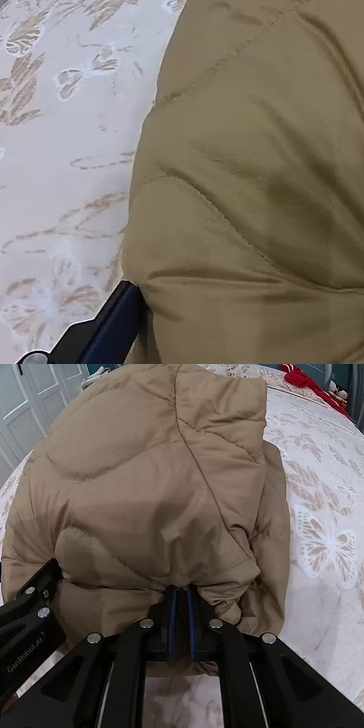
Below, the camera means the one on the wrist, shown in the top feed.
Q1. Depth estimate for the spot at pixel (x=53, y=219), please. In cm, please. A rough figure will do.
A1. Somewhere near 22 cm.

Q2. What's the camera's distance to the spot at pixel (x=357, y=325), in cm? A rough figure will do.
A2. Estimated at 9 cm.

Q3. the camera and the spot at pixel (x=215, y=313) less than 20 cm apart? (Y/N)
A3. Y

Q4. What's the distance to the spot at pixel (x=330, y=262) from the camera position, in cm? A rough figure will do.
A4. Estimated at 9 cm.

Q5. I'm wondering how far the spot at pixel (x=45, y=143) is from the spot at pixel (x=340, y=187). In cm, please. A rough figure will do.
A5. Around 23 cm.

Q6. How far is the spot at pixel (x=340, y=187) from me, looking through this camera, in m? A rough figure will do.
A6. About 0.09 m from the camera.

